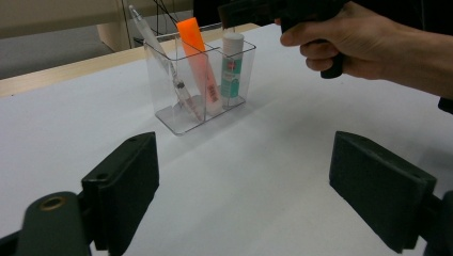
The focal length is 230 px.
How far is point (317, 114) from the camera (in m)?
0.342
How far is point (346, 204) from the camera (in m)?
0.231
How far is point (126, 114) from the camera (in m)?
0.305
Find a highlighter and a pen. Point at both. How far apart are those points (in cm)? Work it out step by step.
Highlighter: pixel (187, 27), depth ≈ 26.4 cm
Pen: pixel (183, 93), depth ≈ 25.1 cm
Gap in the image plane ≈ 7.8 cm
Depth gap = 26.4 − 25.1 = 1.3 cm
Total distance = √(gap in the image plane² + depth gap²) = √(7.8² + 1.3²) = 7.9 cm
